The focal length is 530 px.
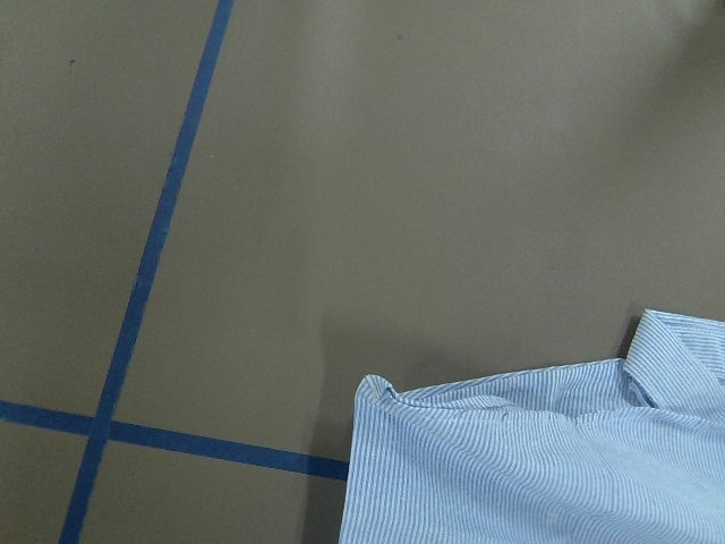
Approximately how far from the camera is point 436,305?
318 millimetres

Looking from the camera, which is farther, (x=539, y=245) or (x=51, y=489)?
(x=539, y=245)

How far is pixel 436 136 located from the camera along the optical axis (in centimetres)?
34.5

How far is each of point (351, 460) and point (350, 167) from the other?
0.175 metres

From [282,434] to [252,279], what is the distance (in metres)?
0.089

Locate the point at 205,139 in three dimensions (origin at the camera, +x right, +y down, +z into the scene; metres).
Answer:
(-0.097, -0.083, 0.325)

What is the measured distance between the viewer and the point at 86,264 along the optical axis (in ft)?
0.979

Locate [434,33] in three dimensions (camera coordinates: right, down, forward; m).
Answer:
(0.049, -0.167, 0.364)

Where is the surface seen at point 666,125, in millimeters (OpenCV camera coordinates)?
(214, -106, 370)

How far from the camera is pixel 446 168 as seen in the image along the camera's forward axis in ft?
1.117

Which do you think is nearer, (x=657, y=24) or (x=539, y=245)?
(x=539, y=245)

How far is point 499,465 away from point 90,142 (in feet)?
0.979

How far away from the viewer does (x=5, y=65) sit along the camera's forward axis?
321 mm

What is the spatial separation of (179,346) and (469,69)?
26.0 cm

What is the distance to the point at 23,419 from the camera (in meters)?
0.276

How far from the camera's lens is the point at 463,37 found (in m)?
0.366

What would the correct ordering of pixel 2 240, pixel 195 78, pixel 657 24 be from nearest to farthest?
pixel 2 240
pixel 195 78
pixel 657 24

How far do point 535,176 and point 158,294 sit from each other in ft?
0.809

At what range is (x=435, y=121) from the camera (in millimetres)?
348

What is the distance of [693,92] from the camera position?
38.0cm

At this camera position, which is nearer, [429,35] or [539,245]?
[539,245]

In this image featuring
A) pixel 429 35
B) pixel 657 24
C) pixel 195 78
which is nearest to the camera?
pixel 195 78

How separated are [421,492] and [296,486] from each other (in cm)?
6.7
